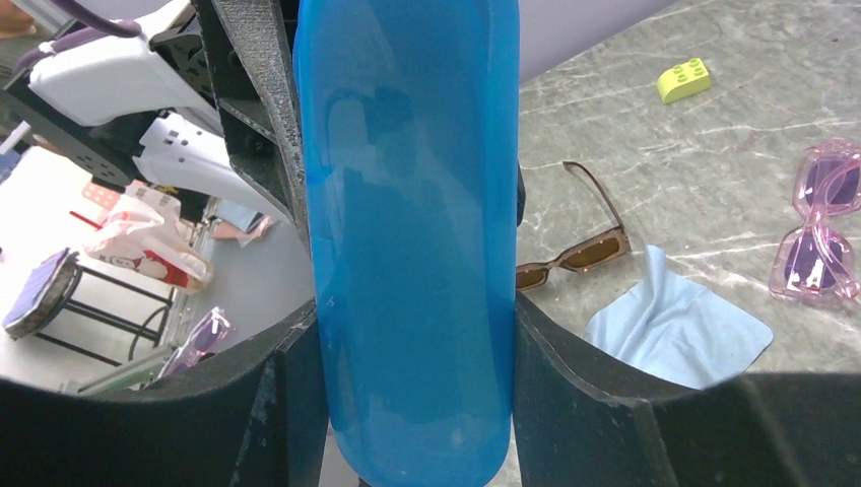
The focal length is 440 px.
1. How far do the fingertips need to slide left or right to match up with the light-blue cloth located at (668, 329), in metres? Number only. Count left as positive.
-0.198
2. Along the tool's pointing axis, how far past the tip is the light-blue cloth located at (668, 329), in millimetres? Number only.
99
